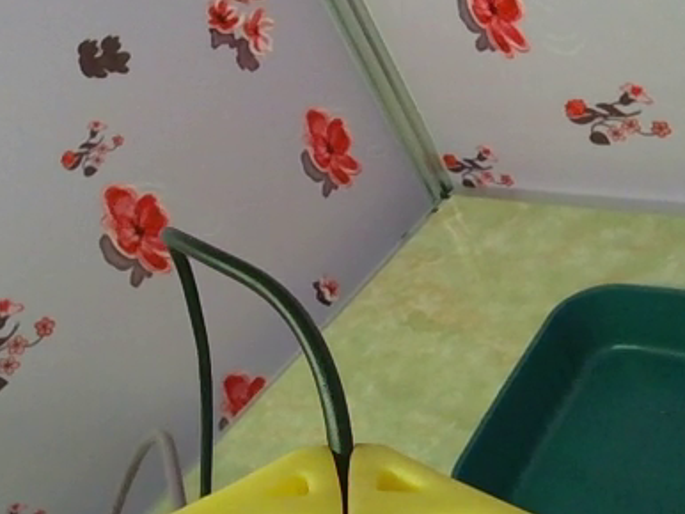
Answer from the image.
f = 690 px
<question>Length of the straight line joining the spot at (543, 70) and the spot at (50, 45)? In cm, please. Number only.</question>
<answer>52.1</answer>
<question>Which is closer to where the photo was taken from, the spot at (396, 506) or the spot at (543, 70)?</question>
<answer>spot at (396, 506)</answer>
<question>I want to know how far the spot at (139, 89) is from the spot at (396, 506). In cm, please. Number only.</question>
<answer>73.5</answer>
